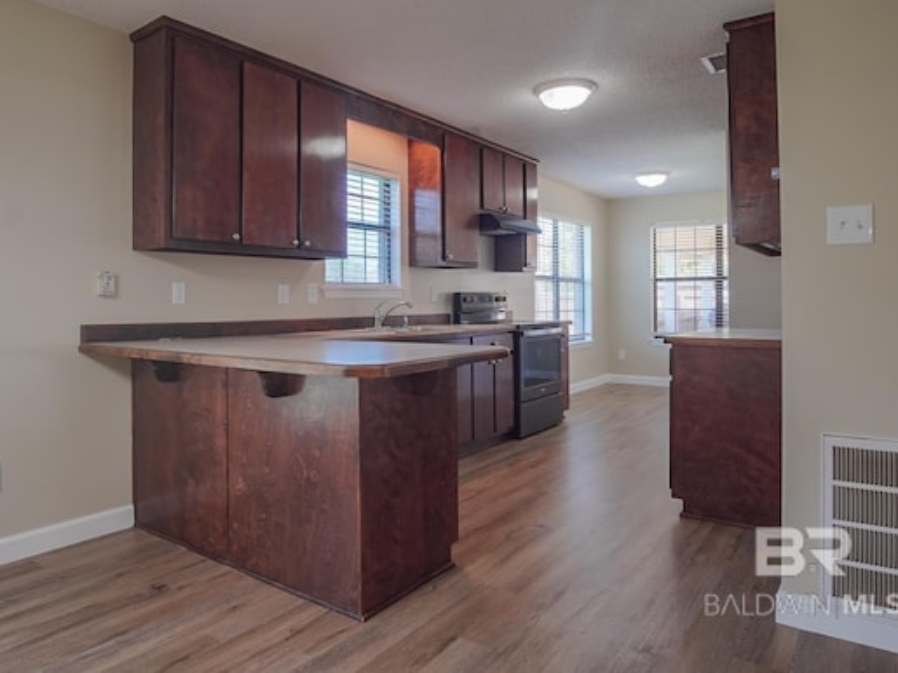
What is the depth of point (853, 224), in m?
1.906
